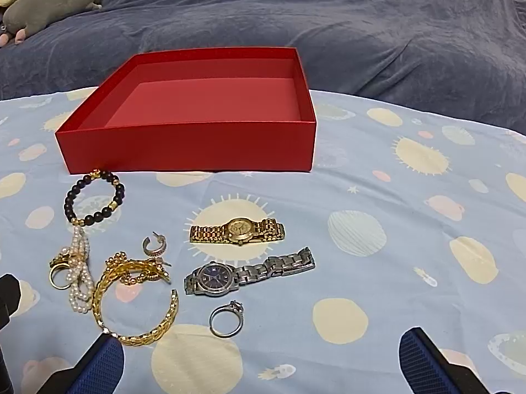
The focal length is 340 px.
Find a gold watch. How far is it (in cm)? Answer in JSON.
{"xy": [237, 230], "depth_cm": 24.5}
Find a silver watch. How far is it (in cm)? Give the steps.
Position in the image: (247, 275)
Endpoints: (184, 284), (315, 264)
Span in pixels = √((315 - 184)² + (284 - 264)²) = 133 px
True span ≈ 8.8 cm
Distance = focal length · true span / span in pixels = 340 · 8.8 / 133 = 22.5 cm
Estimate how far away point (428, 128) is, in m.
0.384
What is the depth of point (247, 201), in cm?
27.1
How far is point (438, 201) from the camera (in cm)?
28.2
